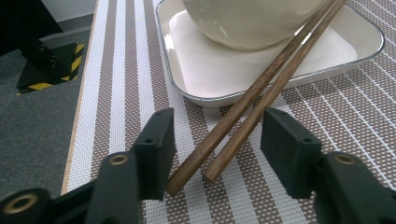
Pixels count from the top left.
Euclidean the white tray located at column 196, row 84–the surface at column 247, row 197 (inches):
3.4
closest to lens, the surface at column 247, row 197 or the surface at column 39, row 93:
surface at column 247, row 197
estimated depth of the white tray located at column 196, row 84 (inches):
6.1
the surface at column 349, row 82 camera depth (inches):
5.6
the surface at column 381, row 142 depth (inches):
4.6
